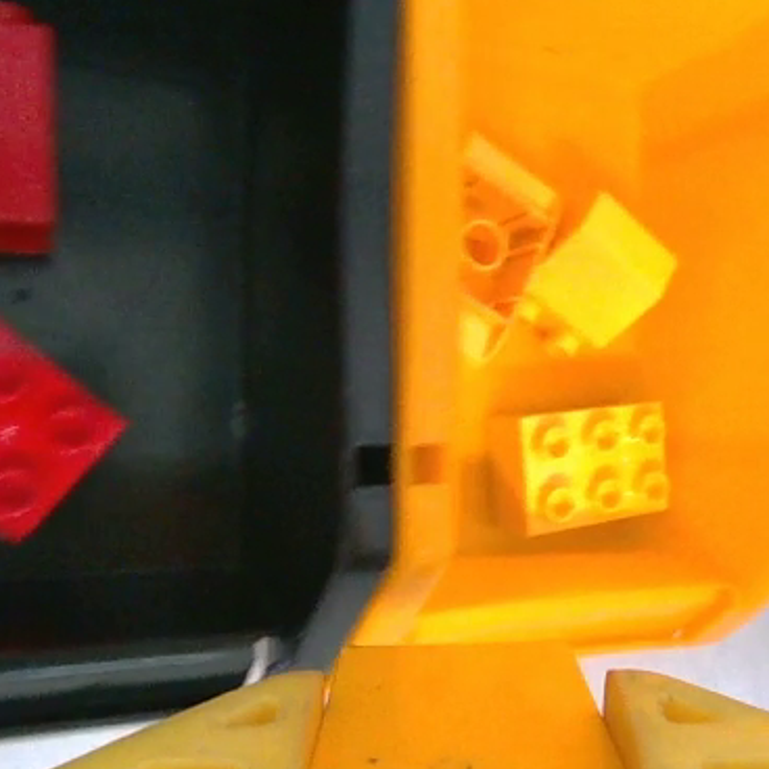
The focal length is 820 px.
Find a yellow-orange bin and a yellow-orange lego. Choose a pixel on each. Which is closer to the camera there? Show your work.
Yellow-orange bin: at (636, 82), depth ~ 25.0 cm
Yellow-orange lego: at (571, 469), depth ~ 22.5 cm
Comparison: 22.5 < 25.0
Closer: yellow-orange lego
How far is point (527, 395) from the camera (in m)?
0.238
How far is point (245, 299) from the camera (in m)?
0.201
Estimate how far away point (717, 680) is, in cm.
27.8
